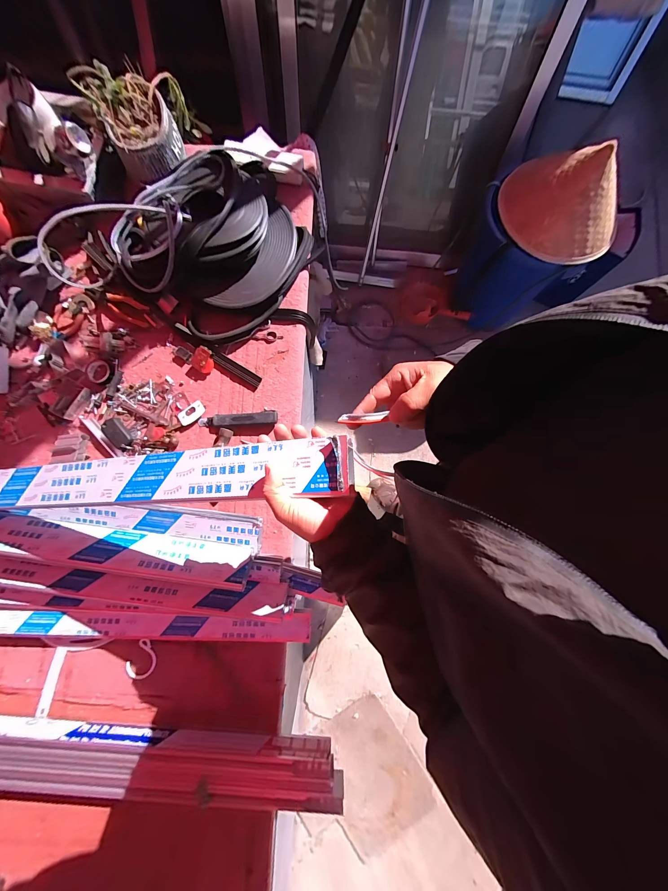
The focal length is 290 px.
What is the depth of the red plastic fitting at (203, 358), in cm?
63.4
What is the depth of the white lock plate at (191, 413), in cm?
62.9
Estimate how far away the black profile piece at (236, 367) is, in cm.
64.5
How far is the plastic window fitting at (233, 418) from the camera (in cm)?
62.1
